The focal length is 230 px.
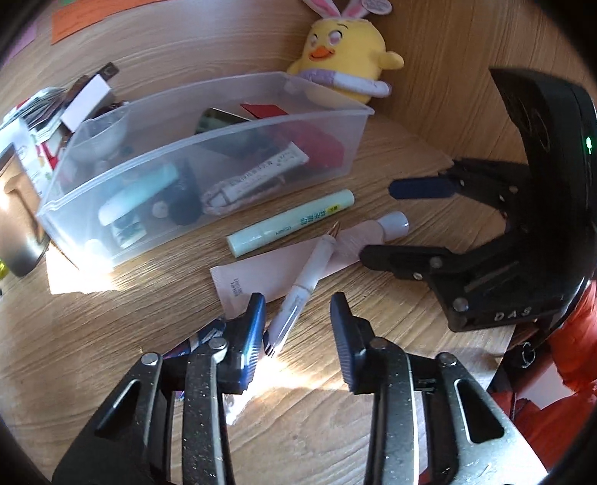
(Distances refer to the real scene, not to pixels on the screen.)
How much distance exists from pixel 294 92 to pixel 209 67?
175 millimetres

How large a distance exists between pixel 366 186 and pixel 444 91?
0.797ft

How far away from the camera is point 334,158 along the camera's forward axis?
0.195 meters

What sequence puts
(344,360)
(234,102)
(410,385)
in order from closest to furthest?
(410,385) → (344,360) → (234,102)

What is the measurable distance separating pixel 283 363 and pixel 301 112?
258 mm

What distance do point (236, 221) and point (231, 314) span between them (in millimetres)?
76

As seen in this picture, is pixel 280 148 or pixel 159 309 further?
pixel 280 148

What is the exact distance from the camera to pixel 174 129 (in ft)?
0.725

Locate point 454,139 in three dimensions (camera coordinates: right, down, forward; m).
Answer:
(0.248, -0.164, 0.282)

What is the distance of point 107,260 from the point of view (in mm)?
124

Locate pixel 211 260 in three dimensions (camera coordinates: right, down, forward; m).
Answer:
(-0.059, 0.013, 0.152)

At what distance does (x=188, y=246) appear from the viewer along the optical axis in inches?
6.17

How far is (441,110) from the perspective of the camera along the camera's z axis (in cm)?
27.5

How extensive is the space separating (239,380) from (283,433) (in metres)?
0.061

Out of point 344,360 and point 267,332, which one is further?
point 267,332

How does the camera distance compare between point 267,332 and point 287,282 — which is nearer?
point 267,332

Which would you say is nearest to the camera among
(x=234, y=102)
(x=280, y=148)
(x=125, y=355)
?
(x=125, y=355)

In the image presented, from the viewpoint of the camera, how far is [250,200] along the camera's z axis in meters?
0.178

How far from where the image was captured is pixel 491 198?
0.394 ft

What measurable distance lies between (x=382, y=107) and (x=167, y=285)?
0.441m

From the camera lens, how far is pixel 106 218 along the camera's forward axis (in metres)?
0.105

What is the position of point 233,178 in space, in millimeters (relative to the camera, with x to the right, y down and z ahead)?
(-44, -44, 150)

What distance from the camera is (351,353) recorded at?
0.073 metres
